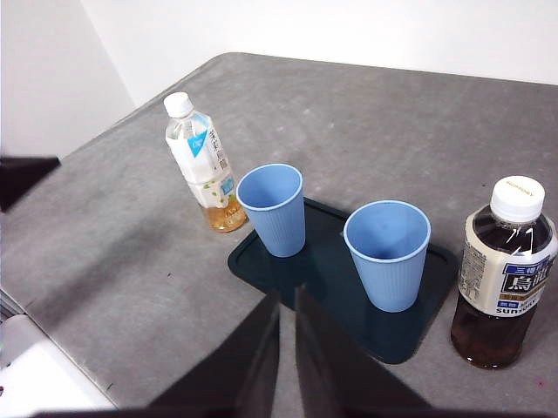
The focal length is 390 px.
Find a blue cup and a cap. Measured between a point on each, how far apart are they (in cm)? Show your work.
Blue cup: pixel (386, 232), depth ~ 44.1 cm
Cap: pixel (518, 195), depth ~ 26.3 cm
Gap in the image plane ~ 5.6 cm
Depth gap = 44.1 - 26.3 = 17.8 cm
Total distance = sqrt(gap in the image plane**2 + depth gap**2) = sqrt(5.6**2 + 17.8**2) = 18.7 cm
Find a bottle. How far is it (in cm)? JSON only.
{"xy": [193, 138], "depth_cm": 48.3}
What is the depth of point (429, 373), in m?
0.391
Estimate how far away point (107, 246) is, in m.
0.629
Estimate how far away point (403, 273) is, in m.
0.382
